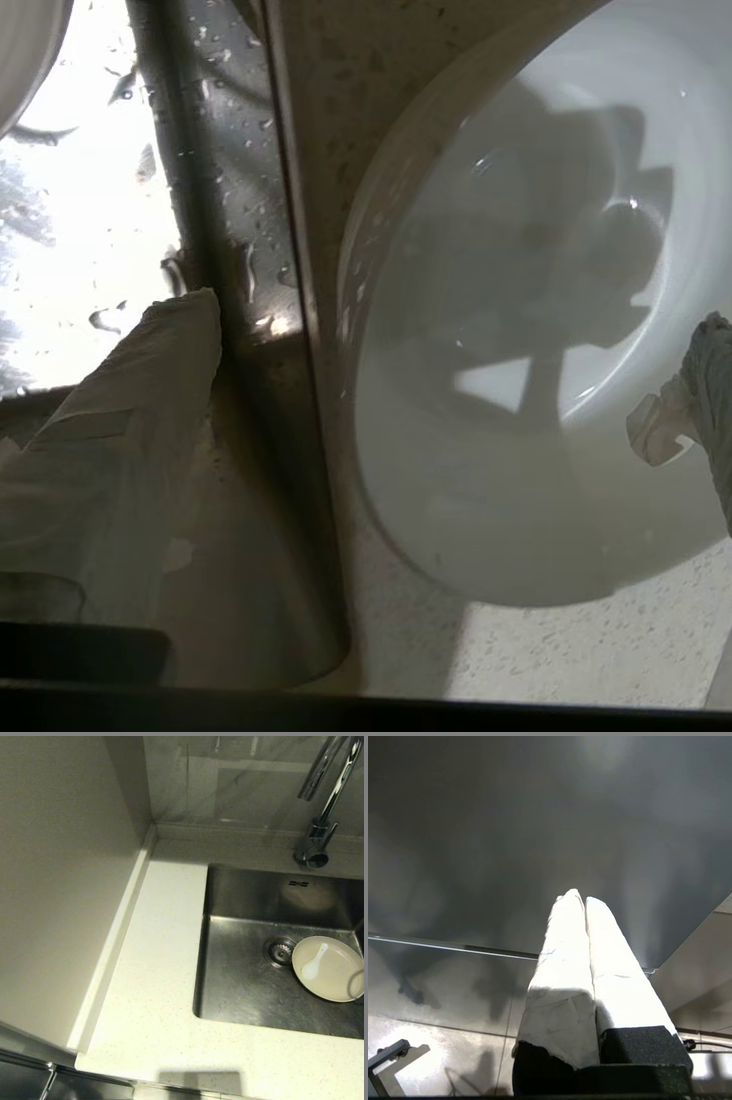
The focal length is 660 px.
- Report the depth difference of pixel (18, 424) with respect to pixel (685, 640).
- ~0.078 m
- Would you say pixel (519, 629) or pixel (678, 636) is farther from the camera?
- pixel (678, 636)
- What is the Euclidean distance between pixel (685, 640) and pixel (519, 629)?
- ~0.093 m
